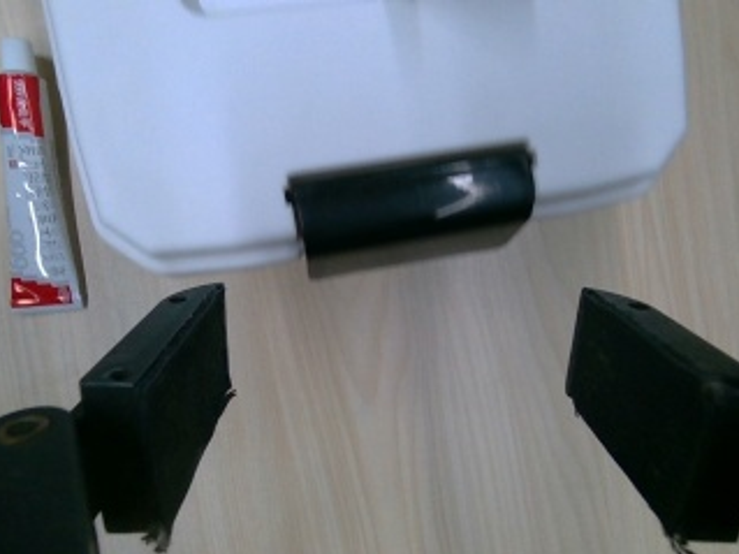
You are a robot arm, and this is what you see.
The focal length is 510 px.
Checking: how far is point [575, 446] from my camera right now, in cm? 31.7 cm
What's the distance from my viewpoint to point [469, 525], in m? 0.309 m
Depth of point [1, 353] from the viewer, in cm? 25.6 cm
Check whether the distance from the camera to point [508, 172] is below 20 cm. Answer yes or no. yes
